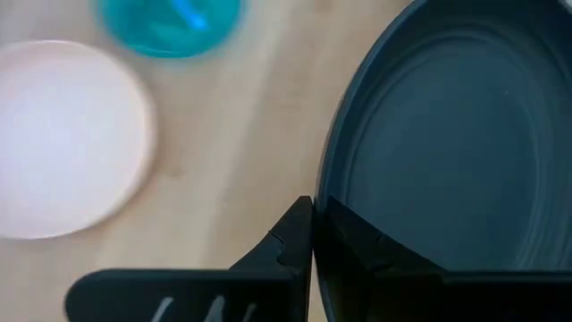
<question>If you measured from the camera, would point column 461, row 216 or point column 134, row 63 be closer?</question>
<answer>point column 461, row 216</answer>
<question>Say the depth of point column 148, row 33. Use inches. No need to be exact. Spell it out.</question>
<answer>twelve inches</answer>
<question>How much farther off is point column 50, row 195 than point column 358, row 309? Use inches. No need to be exact. Spell it out.</question>
<answer>eight inches</answer>
<question>quick q: point column 300, row 103 under 30 inches from the cam? (yes/no)</question>
<answer>yes</answer>
<question>please estimate depth for point column 330, row 77
Use inches. No need to be exact. Spell it out.</question>
<answer>thirteen inches</answer>
<question>From point column 330, row 77, how far is point column 148, row 33? Use inches. No need to be exact. Spell it out.</question>
<answer>eight inches</answer>
